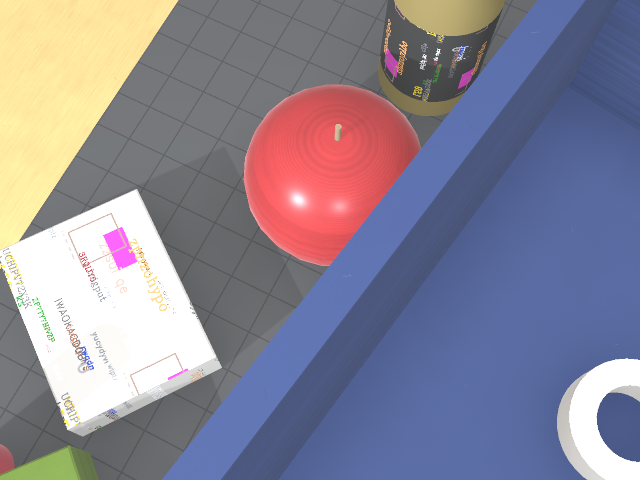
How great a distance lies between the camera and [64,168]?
1.125 meters

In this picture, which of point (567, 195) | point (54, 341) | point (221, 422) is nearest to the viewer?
point (221, 422)

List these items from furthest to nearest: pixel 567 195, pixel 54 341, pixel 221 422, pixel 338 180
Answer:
pixel 567 195 > pixel 54 341 > pixel 338 180 > pixel 221 422

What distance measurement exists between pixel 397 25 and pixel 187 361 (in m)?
0.174

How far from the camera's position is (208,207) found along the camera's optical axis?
0.408 m

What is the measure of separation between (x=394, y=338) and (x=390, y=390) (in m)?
0.024

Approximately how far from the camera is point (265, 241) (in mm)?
402

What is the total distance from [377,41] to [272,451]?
24.9 centimetres

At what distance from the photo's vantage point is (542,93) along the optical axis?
32.0cm

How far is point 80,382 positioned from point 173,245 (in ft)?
0.267

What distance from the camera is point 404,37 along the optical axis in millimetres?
373

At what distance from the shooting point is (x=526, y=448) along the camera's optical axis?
0.368 meters

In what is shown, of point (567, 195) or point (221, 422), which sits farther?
point (567, 195)

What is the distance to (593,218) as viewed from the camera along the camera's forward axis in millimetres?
405

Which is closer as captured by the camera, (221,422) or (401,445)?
(221,422)

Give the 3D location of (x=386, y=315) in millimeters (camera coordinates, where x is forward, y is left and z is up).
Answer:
(325, -26, -29)

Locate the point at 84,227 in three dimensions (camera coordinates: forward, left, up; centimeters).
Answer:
(37.6, 10.6, 0.6)

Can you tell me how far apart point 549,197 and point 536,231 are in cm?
1.9

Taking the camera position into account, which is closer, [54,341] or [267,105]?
[54,341]

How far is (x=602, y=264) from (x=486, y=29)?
125 mm

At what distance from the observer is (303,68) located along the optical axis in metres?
0.434

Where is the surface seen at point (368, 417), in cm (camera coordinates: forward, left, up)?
(37.2, -2.2, -7.9)

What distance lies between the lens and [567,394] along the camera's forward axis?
369 millimetres
